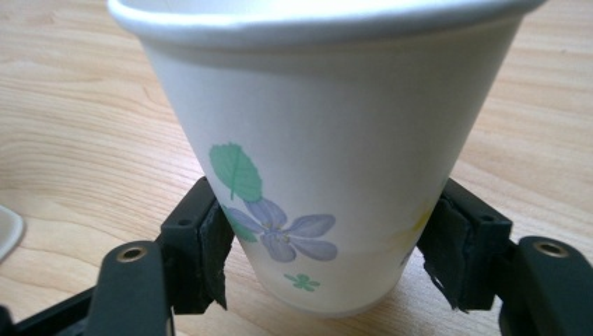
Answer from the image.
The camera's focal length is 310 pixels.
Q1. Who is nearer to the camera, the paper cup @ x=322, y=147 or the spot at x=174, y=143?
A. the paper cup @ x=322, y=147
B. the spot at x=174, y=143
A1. A.

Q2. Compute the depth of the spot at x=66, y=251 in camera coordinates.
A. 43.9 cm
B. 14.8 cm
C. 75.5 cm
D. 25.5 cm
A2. B.

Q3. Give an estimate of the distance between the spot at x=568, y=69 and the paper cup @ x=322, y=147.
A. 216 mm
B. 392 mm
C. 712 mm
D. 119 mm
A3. A.

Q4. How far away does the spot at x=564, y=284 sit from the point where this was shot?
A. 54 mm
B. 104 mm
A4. A.

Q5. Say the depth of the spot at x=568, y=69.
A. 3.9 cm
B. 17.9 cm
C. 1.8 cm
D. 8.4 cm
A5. B.

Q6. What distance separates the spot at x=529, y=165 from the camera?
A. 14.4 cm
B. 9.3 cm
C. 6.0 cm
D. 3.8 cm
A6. A.

